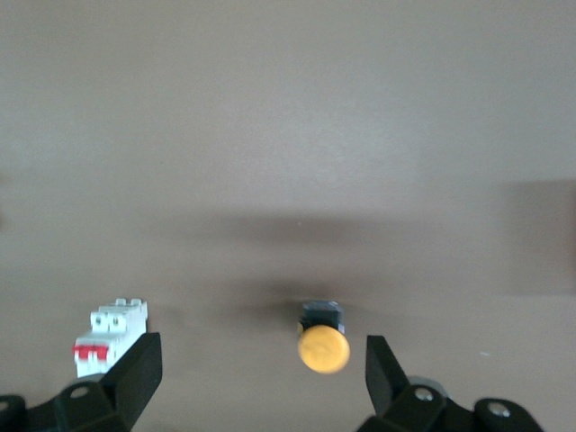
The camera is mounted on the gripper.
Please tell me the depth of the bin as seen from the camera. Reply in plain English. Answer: I can't spot any bin.
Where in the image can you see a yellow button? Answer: column 323, row 342
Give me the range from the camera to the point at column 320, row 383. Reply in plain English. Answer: The depth of the point at column 320, row 383 is 36.4 cm.
